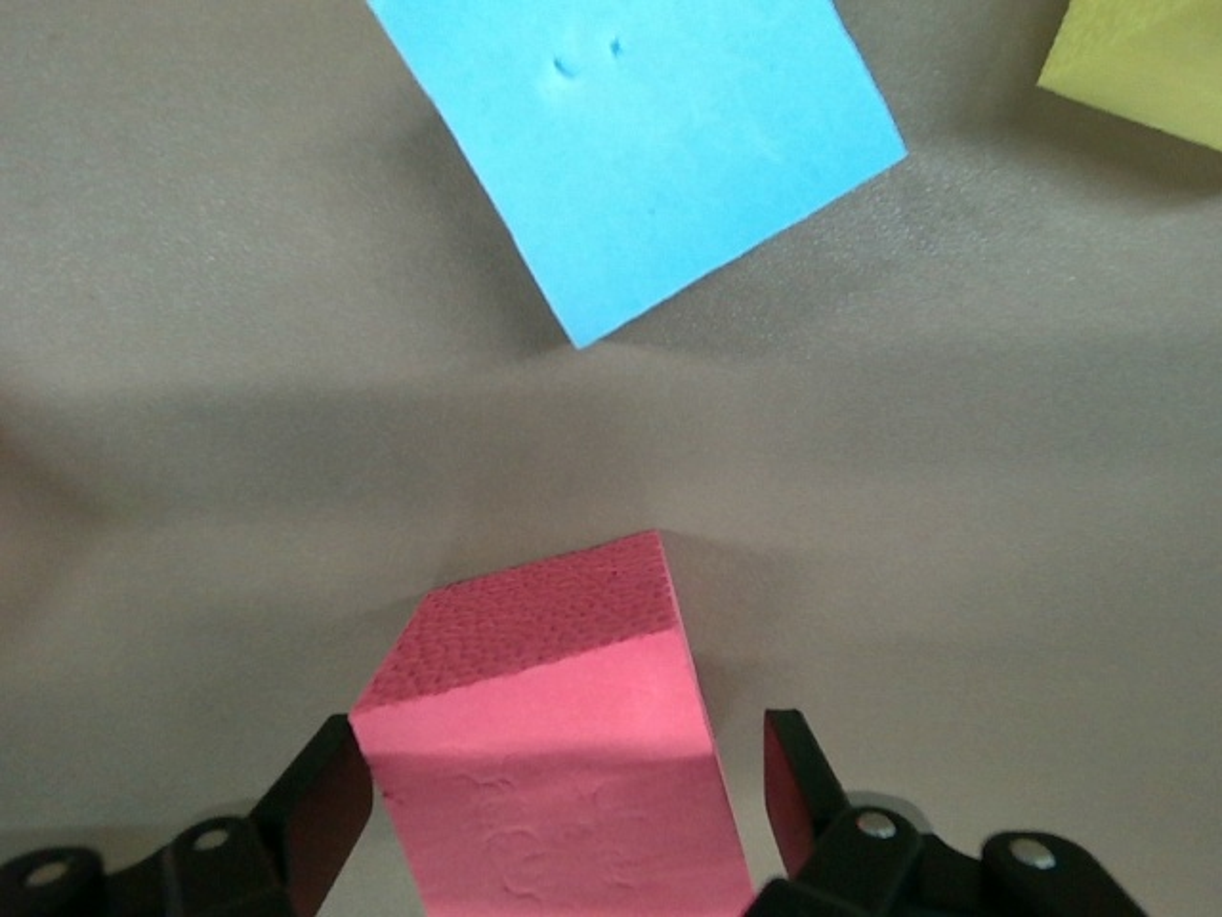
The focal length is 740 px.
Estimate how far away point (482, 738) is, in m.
0.13
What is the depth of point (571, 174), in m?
0.11
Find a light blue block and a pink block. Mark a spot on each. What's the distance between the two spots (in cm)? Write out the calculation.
Light blue block: at (642, 138), depth ≈ 10.9 cm
Pink block: at (531, 725), depth ≈ 12.8 cm
Gap across the image ≈ 9.5 cm
Depth gap = 12.8 - 10.9 = 1.9 cm
Total distance = √(gap across the image² + depth gap²) = √(9.5² + 1.9²) = 9.7 cm
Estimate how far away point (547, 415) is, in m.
0.17
